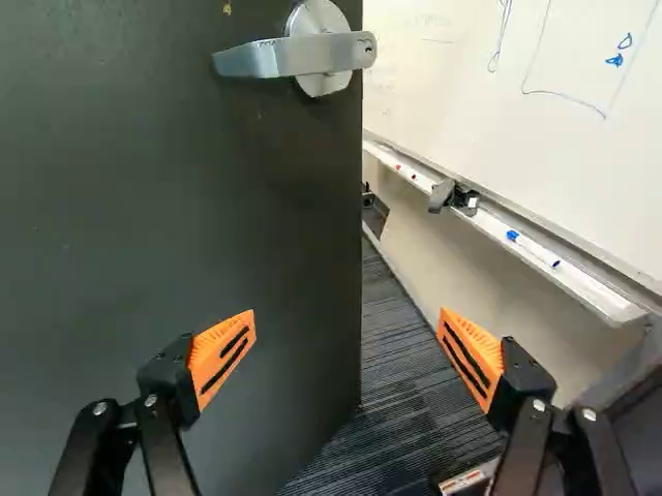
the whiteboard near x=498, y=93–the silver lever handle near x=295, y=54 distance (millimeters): 574
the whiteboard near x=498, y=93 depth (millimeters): 547
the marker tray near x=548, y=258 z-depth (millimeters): 485
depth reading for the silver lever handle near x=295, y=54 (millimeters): 186
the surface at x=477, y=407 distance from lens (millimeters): 886
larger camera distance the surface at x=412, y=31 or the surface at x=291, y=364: surface at x=412, y=31
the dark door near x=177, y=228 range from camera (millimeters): 243
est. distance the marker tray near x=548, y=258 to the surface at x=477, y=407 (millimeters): 680
